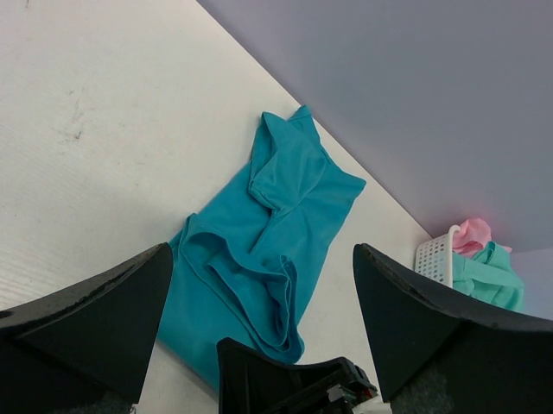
Camera view: the teal shirt @ x=289, y=198 left or right of the gripper? Answer in a sentence. Pretty sure it's right.
How far must the end effector move forward until its tips are level with the teal shirt @ x=289, y=198 (centimetres)? Tell me briefly. Close to 21.7 centimeters.
